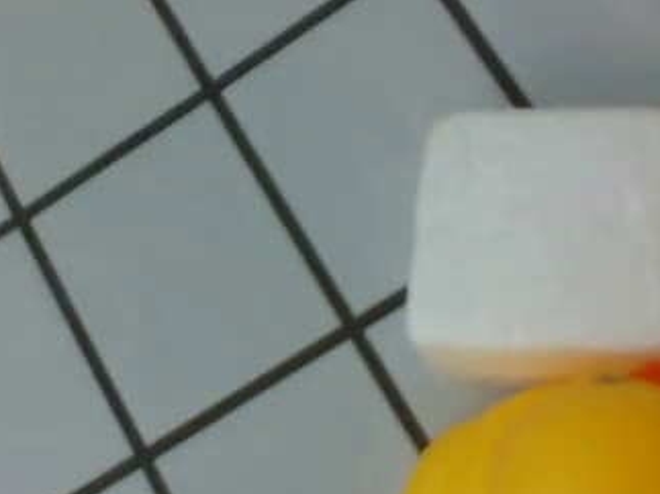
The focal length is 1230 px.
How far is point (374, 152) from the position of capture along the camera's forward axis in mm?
222

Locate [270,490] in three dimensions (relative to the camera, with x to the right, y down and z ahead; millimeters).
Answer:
(-10, 42, 208)

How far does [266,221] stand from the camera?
0.220 m

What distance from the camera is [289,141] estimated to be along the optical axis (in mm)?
223

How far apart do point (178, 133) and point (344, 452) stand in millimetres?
66

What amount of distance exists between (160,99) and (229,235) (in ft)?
0.100

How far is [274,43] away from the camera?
8.99 inches

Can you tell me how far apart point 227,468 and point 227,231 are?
42 mm

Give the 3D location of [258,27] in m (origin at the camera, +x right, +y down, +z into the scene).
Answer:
(-0.013, -0.040, 0.229)

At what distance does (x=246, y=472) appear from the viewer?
210mm

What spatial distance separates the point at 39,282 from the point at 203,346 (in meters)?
0.034

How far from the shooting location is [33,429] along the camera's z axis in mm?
217

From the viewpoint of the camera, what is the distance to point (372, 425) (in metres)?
0.211

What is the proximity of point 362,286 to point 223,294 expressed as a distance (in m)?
0.024

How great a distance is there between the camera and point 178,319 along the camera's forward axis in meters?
0.216

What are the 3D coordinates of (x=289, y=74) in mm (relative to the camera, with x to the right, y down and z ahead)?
(-8, -31, 226)

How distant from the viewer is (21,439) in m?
0.217
